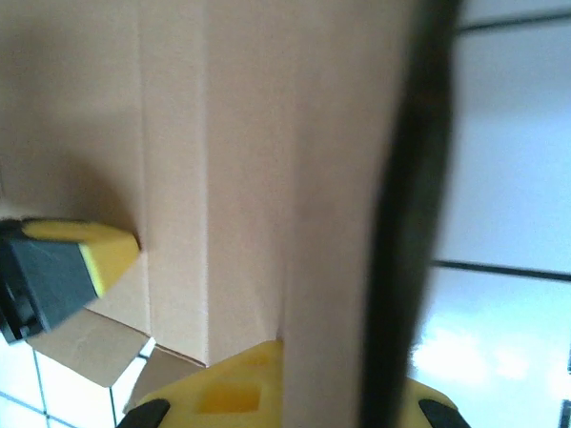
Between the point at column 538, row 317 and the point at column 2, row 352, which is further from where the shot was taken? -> The point at column 2, row 352 is the more distant one.
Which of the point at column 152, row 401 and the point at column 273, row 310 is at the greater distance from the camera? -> Looks like the point at column 273, row 310.
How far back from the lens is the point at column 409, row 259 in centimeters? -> 17 cm, roughly.
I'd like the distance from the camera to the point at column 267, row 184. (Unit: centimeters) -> The point at column 267, row 184 sits about 20 cm away.
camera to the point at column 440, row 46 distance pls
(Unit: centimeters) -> Depth: 16 cm.
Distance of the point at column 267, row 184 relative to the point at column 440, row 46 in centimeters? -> About 10 cm.
